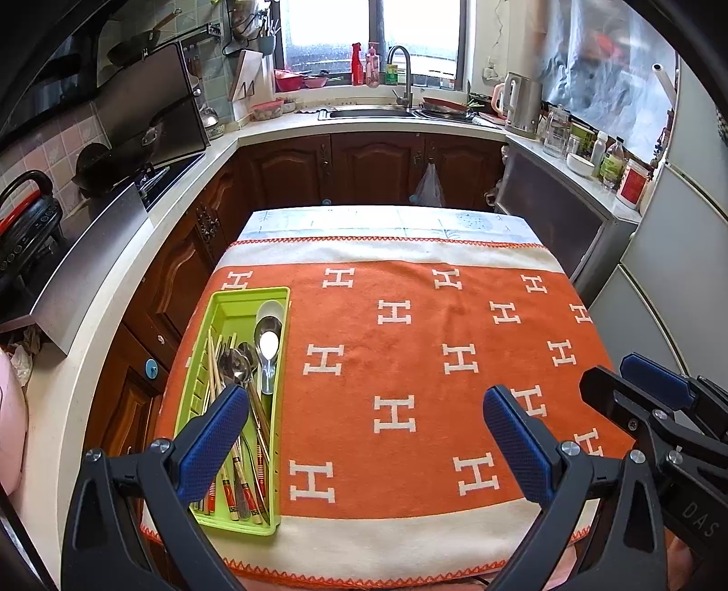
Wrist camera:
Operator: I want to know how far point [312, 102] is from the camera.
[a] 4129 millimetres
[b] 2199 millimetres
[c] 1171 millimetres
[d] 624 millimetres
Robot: c
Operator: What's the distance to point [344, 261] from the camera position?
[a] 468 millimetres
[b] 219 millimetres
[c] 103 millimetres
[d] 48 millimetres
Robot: a
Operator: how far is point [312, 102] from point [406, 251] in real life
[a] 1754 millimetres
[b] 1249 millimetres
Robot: b
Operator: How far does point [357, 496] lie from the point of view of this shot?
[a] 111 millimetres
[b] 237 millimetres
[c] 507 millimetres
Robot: b
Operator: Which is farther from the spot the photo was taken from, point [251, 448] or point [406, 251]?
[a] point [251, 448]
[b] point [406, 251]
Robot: b
